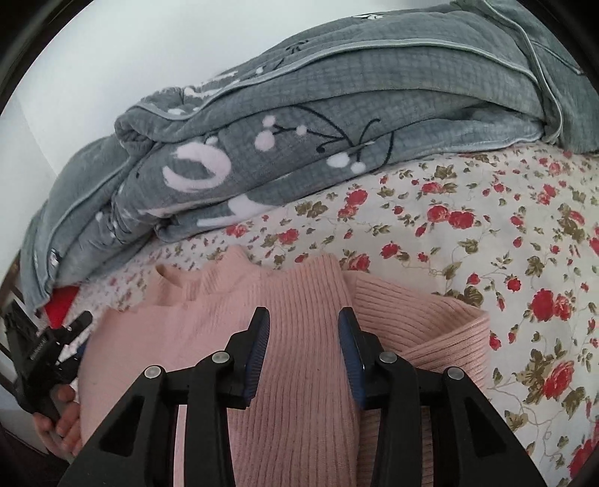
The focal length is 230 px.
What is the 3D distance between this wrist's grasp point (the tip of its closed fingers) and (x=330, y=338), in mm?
22

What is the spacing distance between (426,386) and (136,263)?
47.5 cm

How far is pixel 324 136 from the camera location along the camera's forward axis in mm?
209

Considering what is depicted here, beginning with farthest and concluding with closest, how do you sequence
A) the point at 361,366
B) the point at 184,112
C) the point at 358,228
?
the point at 184,112 → the point at 358,228 → the point at 361,366

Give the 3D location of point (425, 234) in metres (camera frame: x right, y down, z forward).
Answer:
(0.088, -0.015, 0.152)

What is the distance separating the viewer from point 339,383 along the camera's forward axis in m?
0.10

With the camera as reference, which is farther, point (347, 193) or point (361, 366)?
point (347, 193)

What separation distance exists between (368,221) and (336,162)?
7.9 centimetres

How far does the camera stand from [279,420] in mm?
91

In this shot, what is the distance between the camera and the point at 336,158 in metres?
0.22

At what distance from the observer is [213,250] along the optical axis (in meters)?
0.26

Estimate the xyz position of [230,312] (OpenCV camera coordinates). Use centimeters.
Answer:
(-5.4, 4.2, 15.8)

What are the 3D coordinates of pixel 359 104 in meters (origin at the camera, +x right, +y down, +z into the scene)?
(0.054, -0.144, 0.184)

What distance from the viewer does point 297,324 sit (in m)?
0.13

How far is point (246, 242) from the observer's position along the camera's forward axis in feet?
0.79

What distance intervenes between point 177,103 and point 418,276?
0.46 meters

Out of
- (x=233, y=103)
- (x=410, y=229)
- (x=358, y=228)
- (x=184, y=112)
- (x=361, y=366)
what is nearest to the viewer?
(x=361, y=366)

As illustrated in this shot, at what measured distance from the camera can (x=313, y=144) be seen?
0.704 feet

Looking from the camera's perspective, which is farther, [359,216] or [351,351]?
[359,216]

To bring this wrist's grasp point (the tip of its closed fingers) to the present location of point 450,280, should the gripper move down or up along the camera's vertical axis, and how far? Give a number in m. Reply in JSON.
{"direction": "up", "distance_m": 0.020}

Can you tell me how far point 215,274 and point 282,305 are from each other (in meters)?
0.10

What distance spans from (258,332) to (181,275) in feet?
0.59

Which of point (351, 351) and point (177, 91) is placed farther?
point (177, 91)

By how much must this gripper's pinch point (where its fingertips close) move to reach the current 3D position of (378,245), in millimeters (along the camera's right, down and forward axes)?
(55, -43, 37)

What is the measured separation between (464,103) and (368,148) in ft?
0.42

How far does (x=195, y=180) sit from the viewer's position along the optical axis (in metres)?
0.24

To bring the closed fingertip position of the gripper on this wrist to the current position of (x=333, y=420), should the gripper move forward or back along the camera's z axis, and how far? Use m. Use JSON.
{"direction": "back", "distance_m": 0.044}
